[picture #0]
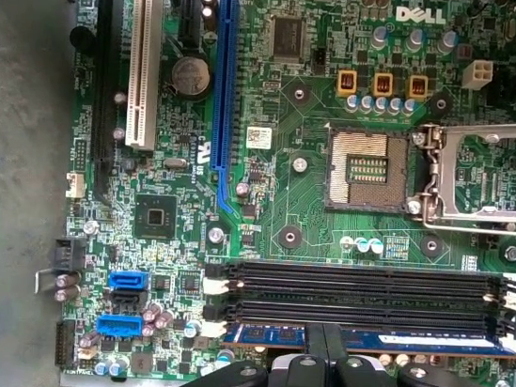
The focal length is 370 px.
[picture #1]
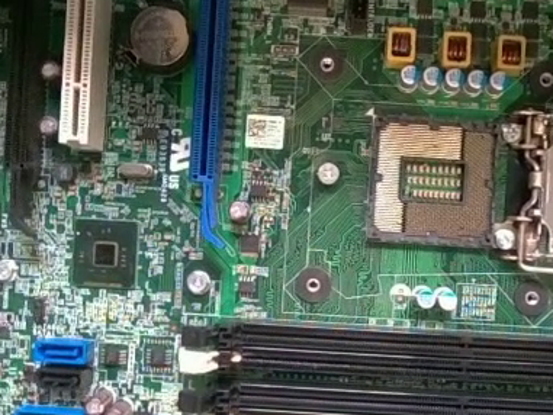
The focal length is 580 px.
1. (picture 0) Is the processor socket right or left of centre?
right
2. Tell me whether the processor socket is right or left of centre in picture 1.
right
